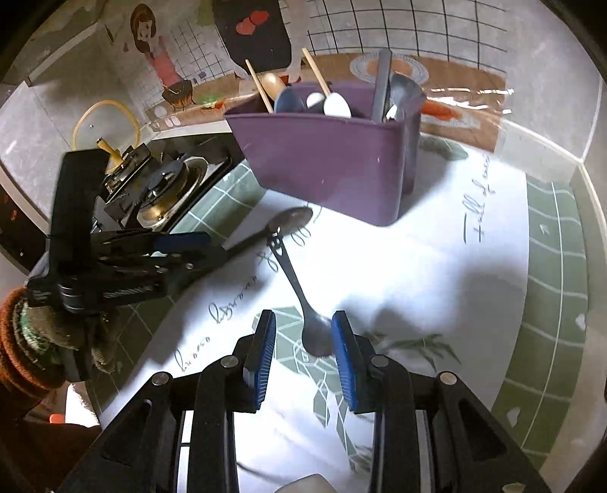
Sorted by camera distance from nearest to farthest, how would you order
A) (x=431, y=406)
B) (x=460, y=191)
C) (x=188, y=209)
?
(x=431, y=406), (x=460, y=191), (x=188, y=209)

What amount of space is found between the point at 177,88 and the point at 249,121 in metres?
0.570

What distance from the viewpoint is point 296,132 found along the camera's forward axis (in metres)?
0.167

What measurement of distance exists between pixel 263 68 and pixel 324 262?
1.283ft

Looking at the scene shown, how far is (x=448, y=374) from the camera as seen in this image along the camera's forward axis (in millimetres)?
65

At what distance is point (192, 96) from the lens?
0.484 metres

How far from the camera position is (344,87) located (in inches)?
7.06

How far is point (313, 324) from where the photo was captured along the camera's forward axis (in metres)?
0.176

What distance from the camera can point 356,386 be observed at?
0.070 metres

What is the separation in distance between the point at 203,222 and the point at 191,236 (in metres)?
0.061

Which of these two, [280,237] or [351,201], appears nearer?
[351,201]

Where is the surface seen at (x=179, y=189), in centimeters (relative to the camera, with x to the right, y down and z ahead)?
(-19.2, -10.6, 31.6)

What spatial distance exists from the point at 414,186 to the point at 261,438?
0.897ft

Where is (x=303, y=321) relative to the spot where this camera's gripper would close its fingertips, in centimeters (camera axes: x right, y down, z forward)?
(0.0, 1.4, 5.0)

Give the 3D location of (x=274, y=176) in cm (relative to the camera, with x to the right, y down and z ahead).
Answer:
(-3.1, -8.8, 24.3)

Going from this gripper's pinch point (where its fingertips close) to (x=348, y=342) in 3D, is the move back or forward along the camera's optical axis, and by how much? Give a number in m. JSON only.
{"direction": "back", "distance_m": 0.038}

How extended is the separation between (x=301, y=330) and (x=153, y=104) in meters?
0.965

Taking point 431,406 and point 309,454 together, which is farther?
point 309,454

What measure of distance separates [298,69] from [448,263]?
37.3cm

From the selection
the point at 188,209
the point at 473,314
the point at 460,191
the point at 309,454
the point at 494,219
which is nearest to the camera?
the point at 309,454

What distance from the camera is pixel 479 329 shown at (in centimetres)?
13.4

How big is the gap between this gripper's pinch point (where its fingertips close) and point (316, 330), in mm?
48

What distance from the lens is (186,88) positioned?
0.465m

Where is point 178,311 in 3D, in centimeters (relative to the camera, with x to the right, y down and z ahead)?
(-13.1, 5.7, 21.6)

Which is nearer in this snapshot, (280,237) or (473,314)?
(473,314)

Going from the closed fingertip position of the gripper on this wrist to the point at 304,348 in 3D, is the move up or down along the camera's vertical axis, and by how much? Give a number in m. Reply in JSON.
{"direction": "down", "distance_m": 0.033}

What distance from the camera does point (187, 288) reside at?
229 mm
